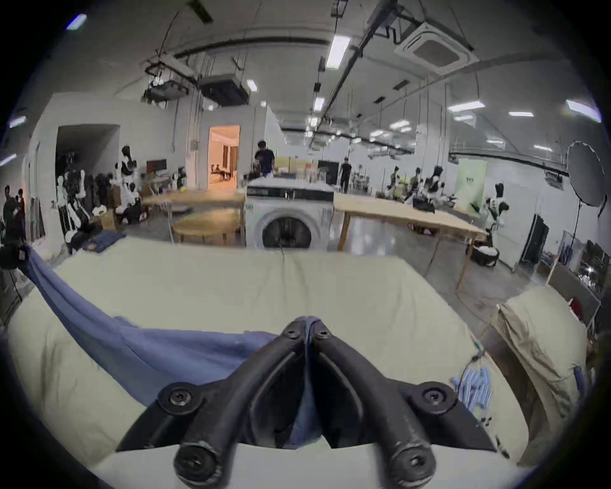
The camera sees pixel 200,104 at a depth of 4.11 m.
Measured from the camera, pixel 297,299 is 0.55 m away.
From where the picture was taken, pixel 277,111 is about 5.88 m away.
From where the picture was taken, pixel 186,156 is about 4.43 m away.
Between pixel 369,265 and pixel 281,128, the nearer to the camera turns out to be pixel 369,265.
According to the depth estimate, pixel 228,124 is 4.77 m from the camera.
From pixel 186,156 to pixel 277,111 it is 3.91 m.
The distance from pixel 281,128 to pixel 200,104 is 3.29 m.
